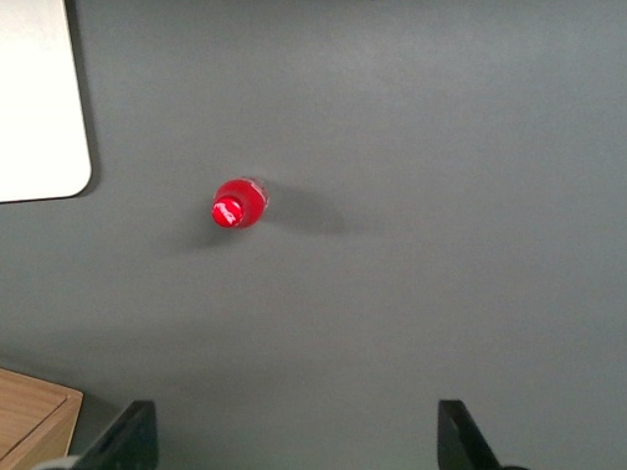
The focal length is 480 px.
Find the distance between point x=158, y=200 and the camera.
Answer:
That's 60.6 centimeters.
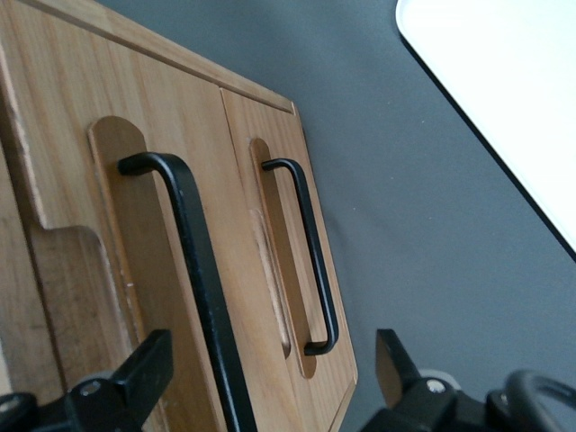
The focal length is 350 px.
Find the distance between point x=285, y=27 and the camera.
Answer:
That's 40.2 centimeters.
